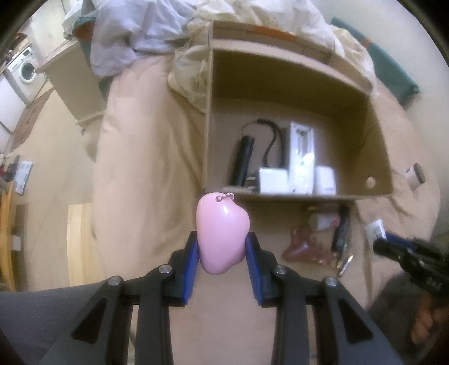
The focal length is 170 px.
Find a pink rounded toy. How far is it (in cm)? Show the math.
Pixel: (222, 222)
Edges: (221, 193), (225, 272)
Size in the image = √((225 - 221)² + (272 - 193)²) = 79 px
True size ≈ 5.1 cm
Depth = focal length × true size / size in the image = 170 × 5.1 / 79 = 11.0 cm
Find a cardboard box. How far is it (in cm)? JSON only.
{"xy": [281, 77], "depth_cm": 20.7}
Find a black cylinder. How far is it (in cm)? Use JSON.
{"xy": [247, 142], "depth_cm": 23.9}
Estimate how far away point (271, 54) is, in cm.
17.5
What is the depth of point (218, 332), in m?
0.17
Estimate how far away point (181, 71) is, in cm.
26.9
